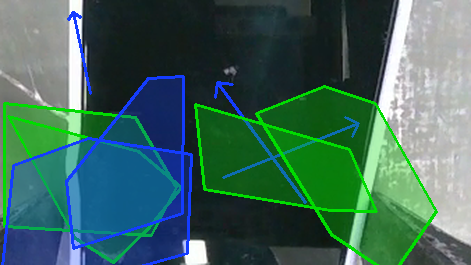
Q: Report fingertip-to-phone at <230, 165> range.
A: 0.018 m
